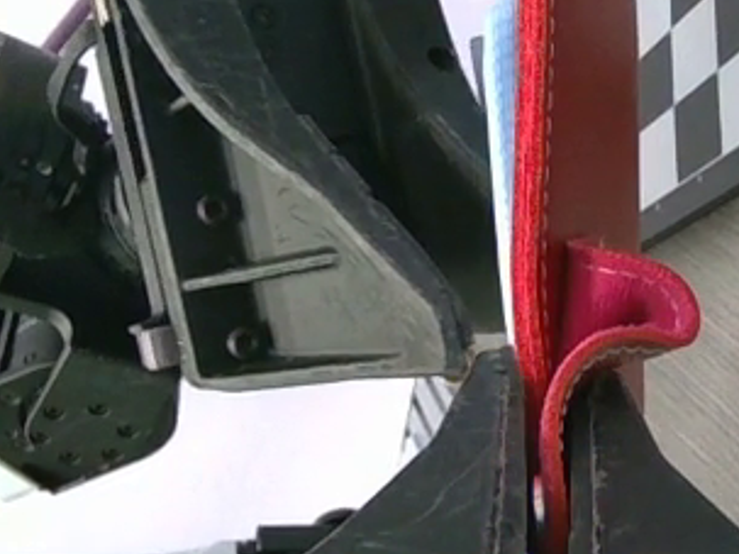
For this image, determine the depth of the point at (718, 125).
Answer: 38.3cm
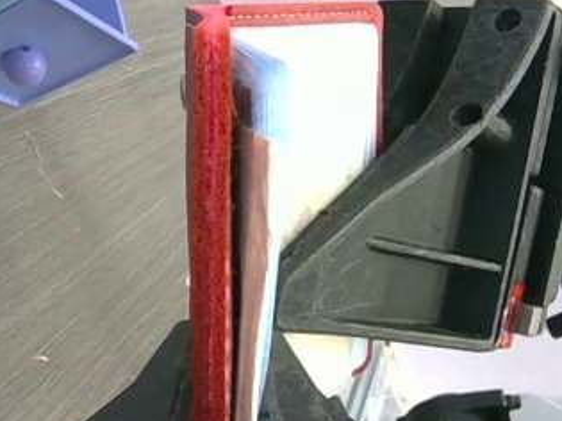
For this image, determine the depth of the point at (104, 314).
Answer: 40.6cm
